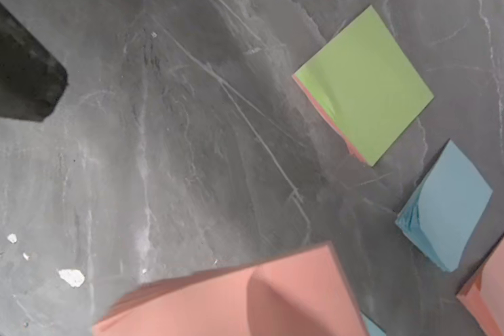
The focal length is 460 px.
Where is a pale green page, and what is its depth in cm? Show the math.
Position in the image: (361, 79)
Edges: (331, 41), (406, 128)
Apparent size = √((406 - 331)² + (128 - 41)²) = 115 px
True size ≈ 7.5 cm
Distance = focal length · true size / apparent size = 460 · 7.5 / 115 = 30.0 cm
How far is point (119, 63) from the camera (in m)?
0.264
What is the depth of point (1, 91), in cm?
9.9
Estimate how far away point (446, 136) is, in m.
0.330
